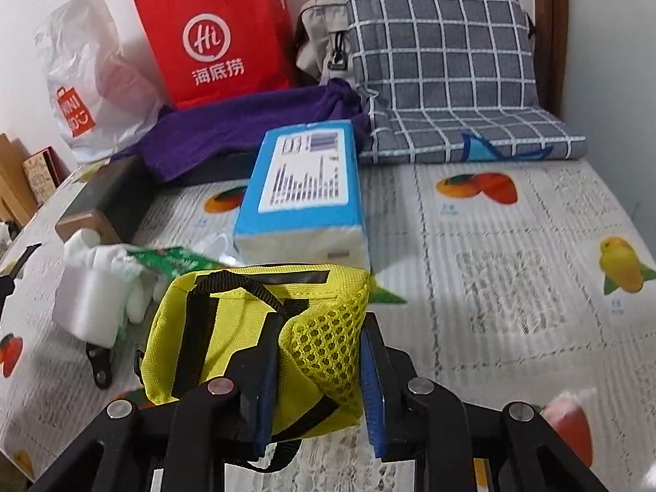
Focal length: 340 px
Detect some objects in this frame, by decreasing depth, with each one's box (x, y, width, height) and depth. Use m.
- purple cloth: [116, 79, 254, 103]; 0.507 m
- dark brown box: [55, 155, 103, 89]; 0.313 m
- green plastic package: [130, 246, 94, 35]; 0.233 m
- blue tissue pack: [234, 121, 136, 149]; 0.231 m

